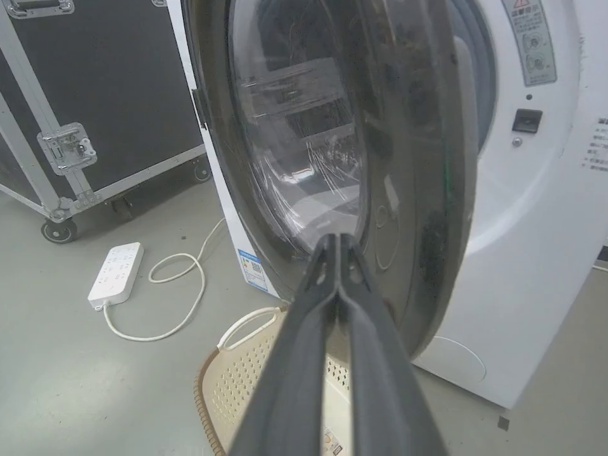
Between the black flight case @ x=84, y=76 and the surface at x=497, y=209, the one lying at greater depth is the black flight case @ x=84, y=76.
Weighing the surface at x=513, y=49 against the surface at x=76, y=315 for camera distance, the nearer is the surface at x=513, y=49.
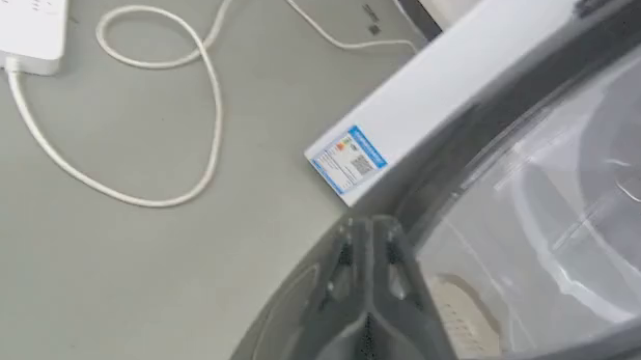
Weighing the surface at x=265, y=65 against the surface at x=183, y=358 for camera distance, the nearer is the surface at x=183, y=358.
